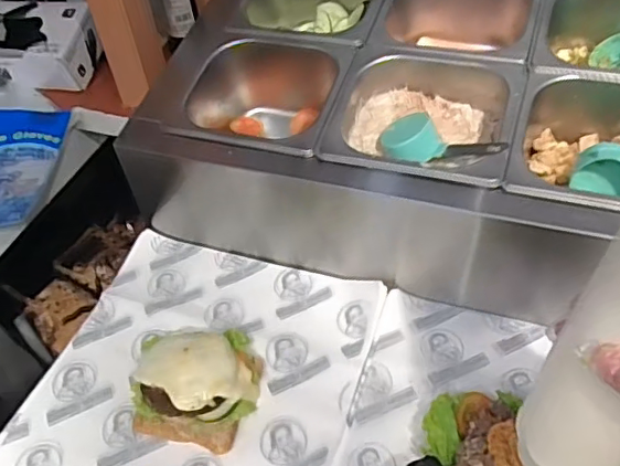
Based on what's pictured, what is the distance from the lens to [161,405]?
0.56 metres

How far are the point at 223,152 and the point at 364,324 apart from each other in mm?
226

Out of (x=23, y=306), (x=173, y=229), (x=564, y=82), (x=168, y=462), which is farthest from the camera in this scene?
(x=23, y=306)

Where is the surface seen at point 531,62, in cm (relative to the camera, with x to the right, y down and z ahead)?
(22.2, -17.1, 62.2)

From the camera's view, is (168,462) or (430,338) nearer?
(168,462)

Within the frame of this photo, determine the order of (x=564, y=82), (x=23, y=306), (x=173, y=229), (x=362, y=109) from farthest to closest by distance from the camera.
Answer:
1. (x=23, y=306)
2. (x=173, y=229)
3. (x=362, y=109)
4. (x=564, y=82)

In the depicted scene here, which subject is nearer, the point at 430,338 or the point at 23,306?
the point at 430,338

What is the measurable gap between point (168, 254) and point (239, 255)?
0.09 metres

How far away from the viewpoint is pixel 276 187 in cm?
77.3

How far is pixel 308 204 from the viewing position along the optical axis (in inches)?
29.36

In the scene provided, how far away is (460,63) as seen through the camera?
63.7 cm

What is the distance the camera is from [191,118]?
2.216 ft

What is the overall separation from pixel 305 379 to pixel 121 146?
31.5cm

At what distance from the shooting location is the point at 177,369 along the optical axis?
0.56 m

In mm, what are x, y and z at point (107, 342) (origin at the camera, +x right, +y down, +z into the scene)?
(-211, 114, 644)

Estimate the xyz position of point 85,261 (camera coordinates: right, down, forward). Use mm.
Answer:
(-396, 50, 1093)

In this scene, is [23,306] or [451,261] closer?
[451,261]

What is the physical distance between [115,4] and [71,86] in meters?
0.18

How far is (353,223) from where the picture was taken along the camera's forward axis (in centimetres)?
71.7

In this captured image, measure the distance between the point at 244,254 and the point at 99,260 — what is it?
481mm

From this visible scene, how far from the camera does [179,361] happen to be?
0.57m

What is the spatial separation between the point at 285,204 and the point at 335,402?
0.27 meters

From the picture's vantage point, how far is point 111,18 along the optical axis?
71.6cm
